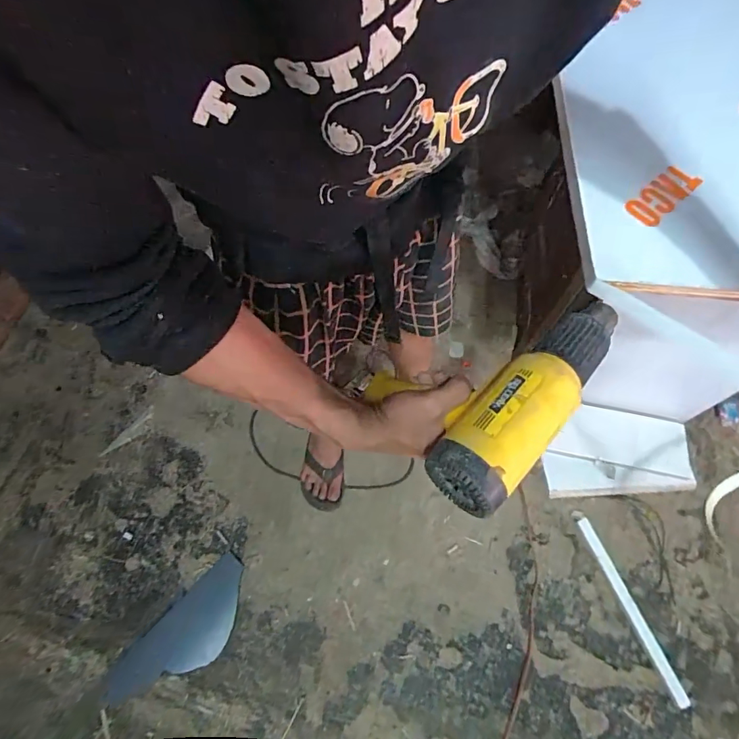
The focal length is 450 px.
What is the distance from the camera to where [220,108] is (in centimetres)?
23.9

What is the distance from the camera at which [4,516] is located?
114.5 centimetres

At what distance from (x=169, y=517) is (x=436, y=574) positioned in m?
0.696

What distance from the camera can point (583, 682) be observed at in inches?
39.99

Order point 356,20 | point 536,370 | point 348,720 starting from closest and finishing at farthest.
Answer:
point 356,20
point 536,370
point 348,720

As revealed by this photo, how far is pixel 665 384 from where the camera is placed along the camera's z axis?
1.319 m

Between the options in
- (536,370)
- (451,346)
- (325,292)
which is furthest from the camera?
(451,346)

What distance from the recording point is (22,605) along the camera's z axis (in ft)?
3.468

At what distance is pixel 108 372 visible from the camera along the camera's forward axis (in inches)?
52.38

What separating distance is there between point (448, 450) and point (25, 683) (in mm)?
1227

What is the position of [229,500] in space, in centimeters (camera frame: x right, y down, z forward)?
(-36.6, 34.2, 117.2)

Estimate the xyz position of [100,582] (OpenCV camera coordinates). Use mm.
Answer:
(-649, 516, 1088)

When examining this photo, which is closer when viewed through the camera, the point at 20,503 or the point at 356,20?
the point at 356,20

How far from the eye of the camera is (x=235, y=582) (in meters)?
1.087

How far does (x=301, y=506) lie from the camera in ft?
3.763

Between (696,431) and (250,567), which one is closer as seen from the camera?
(250,567)

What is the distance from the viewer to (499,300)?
1467 mm

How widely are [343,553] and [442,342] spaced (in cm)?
71.2

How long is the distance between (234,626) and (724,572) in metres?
1.211

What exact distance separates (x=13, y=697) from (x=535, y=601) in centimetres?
118.8

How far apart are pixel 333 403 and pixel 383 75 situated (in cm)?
25.2

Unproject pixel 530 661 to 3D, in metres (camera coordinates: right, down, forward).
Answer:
(0.366, 0.666, 1.026)

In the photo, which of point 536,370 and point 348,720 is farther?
point 348,720
